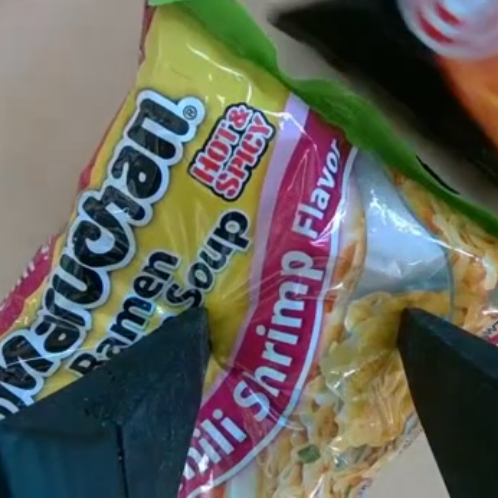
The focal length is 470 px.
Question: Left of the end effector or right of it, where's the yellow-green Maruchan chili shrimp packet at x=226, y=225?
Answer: left

